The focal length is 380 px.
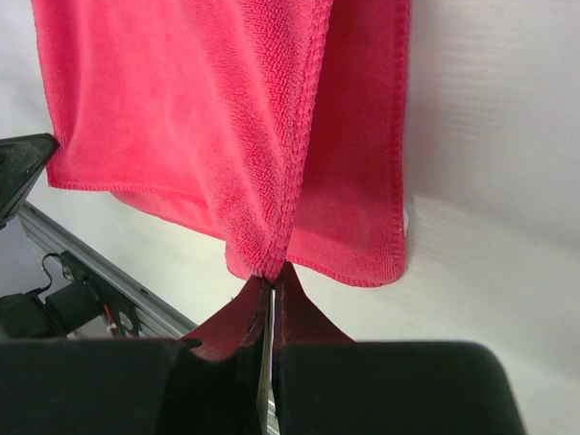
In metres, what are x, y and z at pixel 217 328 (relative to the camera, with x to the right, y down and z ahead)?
(-0.016, 0.024, 0.082)

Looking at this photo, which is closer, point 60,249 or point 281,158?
point 281,158

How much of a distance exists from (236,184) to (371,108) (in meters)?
0.066

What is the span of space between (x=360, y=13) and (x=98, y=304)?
1.787 ft

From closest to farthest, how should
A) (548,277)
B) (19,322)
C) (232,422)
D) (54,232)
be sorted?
(232,422)
(548,277)
(19,322)
(54,232)

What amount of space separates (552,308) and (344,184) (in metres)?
0.101

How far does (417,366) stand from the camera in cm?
3.2

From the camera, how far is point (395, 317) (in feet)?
0.685

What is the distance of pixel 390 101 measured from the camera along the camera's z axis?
0.509ft

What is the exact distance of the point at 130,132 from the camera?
27.6cm

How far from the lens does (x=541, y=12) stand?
0.378ft

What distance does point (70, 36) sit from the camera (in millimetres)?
267

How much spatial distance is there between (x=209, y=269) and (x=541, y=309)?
0.783ft

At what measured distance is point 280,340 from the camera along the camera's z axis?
74mm

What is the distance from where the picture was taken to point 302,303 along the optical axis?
0.320 feet

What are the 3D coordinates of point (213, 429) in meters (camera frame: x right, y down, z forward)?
(-0.010, 0.027, 0.048)

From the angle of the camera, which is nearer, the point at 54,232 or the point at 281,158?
the point at 281,158

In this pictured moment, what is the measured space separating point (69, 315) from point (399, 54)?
0.543 m

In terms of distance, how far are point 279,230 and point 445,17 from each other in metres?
0.095

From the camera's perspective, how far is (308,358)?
3.3 cm

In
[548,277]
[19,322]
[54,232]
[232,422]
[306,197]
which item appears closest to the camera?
[232,422]

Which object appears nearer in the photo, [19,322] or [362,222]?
[362,222]

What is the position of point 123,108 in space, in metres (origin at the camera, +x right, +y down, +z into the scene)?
(-0.120, -0.079, 0.271)
